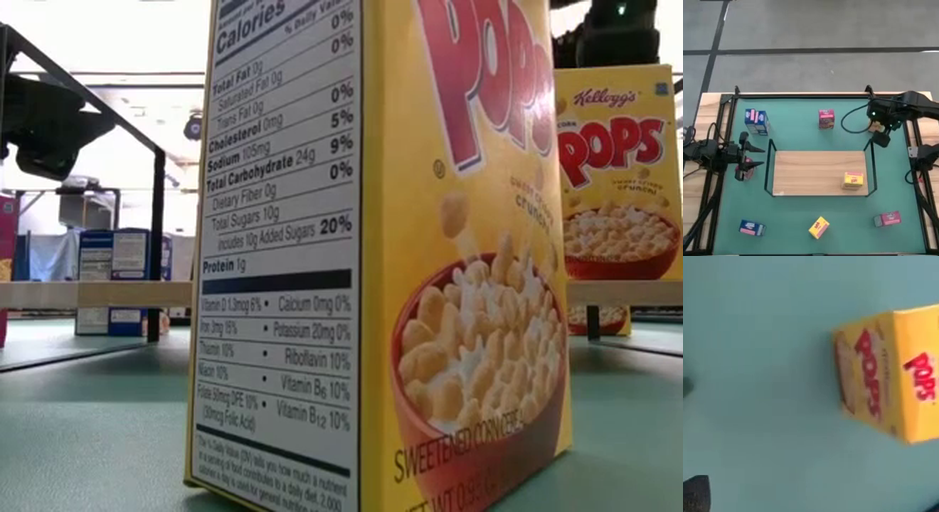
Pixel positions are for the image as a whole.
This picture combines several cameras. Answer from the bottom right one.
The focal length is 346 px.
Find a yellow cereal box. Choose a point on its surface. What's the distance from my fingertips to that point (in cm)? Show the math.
Where the fingertips would meet: at (836, 495), depth ≈ 10.9 cm
Yellow cereal box: at (911, 374), depth ≈ 17.3 cm
Ahead = object depth − fingertip depth = 17.3 − 10.9 = 6.4 cm
Right of the fingertips ≈ 4.4 cm
Down from the fingertips ≈ -5.0 cm
Straight-line distance = √(ahead² + right² + down²) = √(6.4² + 4.4² + (-5.0)²) = 9.2 cm
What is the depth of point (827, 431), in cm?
30.4
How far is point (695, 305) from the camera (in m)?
0.27
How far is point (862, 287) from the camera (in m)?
0.28
